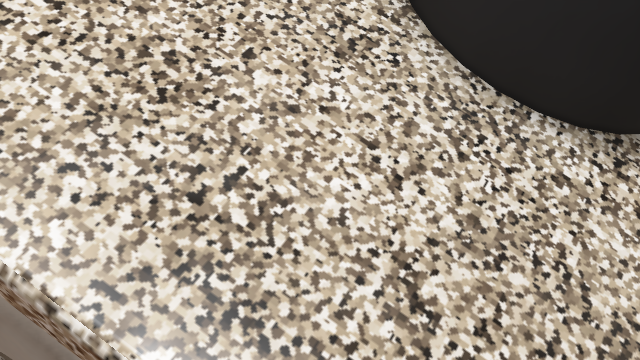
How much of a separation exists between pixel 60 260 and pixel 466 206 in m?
0.22

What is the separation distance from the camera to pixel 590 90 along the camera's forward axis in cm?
38.5

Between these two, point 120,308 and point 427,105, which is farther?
point 427,105

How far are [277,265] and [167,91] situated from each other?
123mm

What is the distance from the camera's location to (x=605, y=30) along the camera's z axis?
0.35m

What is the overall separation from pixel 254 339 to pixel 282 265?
0.133 ft

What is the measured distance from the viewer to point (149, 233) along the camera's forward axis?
0.950 feet

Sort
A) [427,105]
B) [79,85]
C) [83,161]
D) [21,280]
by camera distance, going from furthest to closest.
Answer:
[427,105], [79,85], [83,161], [21,280]

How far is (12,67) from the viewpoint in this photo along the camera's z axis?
1.062 ft

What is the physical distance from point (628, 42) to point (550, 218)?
0.373 feet

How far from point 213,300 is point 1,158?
0.417 ft

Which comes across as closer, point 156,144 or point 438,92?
point 156,144

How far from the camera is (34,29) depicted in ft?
1.12

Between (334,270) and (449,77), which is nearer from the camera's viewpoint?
(334,270)

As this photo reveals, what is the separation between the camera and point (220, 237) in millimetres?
298

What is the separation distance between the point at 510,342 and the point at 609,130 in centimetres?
19.1

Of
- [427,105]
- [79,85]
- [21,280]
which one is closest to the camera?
[21,280]

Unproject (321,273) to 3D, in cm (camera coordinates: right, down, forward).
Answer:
(0.1, 4.7, 30.0)

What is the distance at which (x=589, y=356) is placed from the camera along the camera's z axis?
0.31m

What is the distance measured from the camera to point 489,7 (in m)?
0.38

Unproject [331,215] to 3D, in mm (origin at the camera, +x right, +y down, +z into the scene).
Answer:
(6, 19, 321)

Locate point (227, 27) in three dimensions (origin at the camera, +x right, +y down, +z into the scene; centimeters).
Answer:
(-6.0, -9.8, 38.1)

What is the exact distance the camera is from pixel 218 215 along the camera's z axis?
11.97 inches
